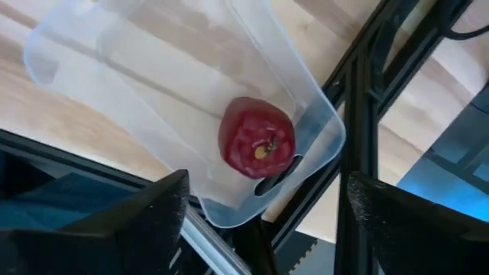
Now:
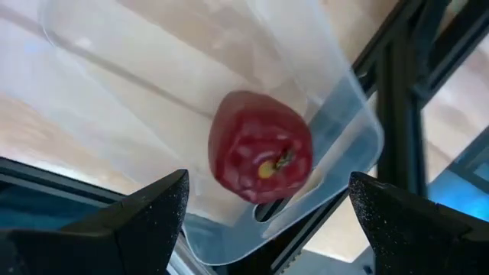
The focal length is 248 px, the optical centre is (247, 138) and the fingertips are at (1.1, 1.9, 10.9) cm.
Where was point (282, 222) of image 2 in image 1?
[273, 194]
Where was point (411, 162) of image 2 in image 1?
[365, 148]
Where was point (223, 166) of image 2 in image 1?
[229, 150]
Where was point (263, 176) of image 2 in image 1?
[258, 157]
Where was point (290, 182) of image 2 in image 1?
[278, 162]
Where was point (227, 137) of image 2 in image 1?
[232, 130]
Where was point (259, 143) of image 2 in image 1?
[255, 133]
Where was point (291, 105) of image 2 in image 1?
[281, 107]
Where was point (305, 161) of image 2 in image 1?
[288, 146]
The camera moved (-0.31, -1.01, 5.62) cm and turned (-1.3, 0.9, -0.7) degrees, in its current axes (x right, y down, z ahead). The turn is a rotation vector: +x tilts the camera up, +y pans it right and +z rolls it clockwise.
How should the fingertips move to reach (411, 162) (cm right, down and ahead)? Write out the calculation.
In image 1: (365, 148)
Lens distortion: small
Without the rotation = (365, 148) rotated by (1.3, -0.9, 0.7) degrees = (360, 144)
Shift in x = 360 − 411 = -51 px
Pixels from centre = 360 − 247 = 113 px
Depth = (focal length × move right − pixels from centre × move ahead) ÷ shift = (248 × (-0.31) − 113 × 5.62) ÷ (-51) = (-76.88 − 635.06) ÷ (-51) = -711.94 ÷ (-51) = 14.0 cm
Right of the camera = (x − centre x) × depth ÷ focal length = (411 − 247) × 14.0 ÷ 248 = 9.3 cm
Down from the camera = (y − centre y) × depth ÷ focal length = (162 − 138) × 14.0 ÷ 248 = 1.4 cm
Offset = (right, down, depth) − fingertips = (9.3, 1.4, 14.0) − (1.1, 1.9, 10.9) = (8.2, -0.5, 3.1) cm
If I closed now, would that point be between the fingertips? no
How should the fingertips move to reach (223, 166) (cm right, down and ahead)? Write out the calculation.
In image 1: (229, 150)
Lens distortion: small
Without the rotation = (229, 150) rotated by (1.3, -0.9, 0.7) degrees = (225, 144)
Shift in y = 144 − 166 = -22 px
Pixels from centre = 144 − 138 = 6 px
Depth = (focal length × move down − pixels from centre × move ahead) ÷ shift = (248 × (-1.01) − 6 × 5.62) ÷ (-22) = (-250.48 − 33.72) ÷ (-22) = -284.2 ÷ (-22) = 12.9 cm
Right of the camera = (x − centre x) × depth ÷ focal length = (223 − 247) × 12.9 ÷ 248 = -1.2 cm
Down from the camera = (y − centre y) × depth ÷ focal length = (166 − 138) × 12.9 ÷ 248 = 1.5 cm
Offset = (right, down, depth) − fingertips = (-1.2, 1.5, 12.9) − (1.1, 1.9, 10.9) = (-2.3, -0.4, 2.0) cm
If I closed now, would that point be between the fingertips? no
